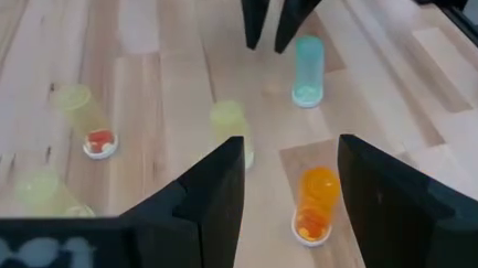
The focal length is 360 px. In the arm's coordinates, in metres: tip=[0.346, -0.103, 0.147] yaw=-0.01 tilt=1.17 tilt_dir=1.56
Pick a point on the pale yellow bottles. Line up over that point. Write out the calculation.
Pale yellow bottles: pixel (45, 188)
Where the gripper would land: below the picture
Error right in the picture ≈ -0.133 m
Error up in the picture ≈ 0.042 m
Picture right, in the arm's axes = (cos(yaw), sin(yaw)) = (cos(-0.01), sin(-0.01)) = (1.000, -0.010)
Picture up, in the arm's axes = (-sin(yaw), cos(yaw)) = (0.010, 1.000)
Move = error right × picture right + error up × picture up = -0.133 × (1.000, -0.010) + 0.042 × (0.010, 1.000) = (-0.133, 0.043) m
New position = tip + move = (0.346, -0.103) + (-0.133, 0.043) = (0.213, -0.060) m
Length of the move = √((-0.133)² + 0.043²) = 0.140 m
Lined up to begin with (within 0.02 m)? 0.140 ≥ 0.02, so no
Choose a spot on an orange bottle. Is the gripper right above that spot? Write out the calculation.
Orange bottle: pixel (316, 203)
Where the gripper would land: below the picture
Error right in the picture ≈ 0.019 m
Error up in the picture ≈ 0.035 m
Picture right, in the arm's axes = (cos(yaw), sin(yaw)) = (cos(-0.01), sin(-0.01)) = (1.000, -0.010)
Picture up, in the arm's axes = (-sin(yaw), cos(yaw)) = (0.010, 1.000)
Move = error right × picture right + error up × picture up = 0.019 × (1.000, -0.010) + 0.035 × (0.010, 1.000) = (0.019, 0.035) m
New position = tip + move = (0.346, -0.103) + (0.019, 0.035) = (0.365, -0.068) m
Length of the move = √(0.019² + 0.035²) = 0.040 m
Lined up (within 0.02 m)? 0.040 ≥ 0.02, so no
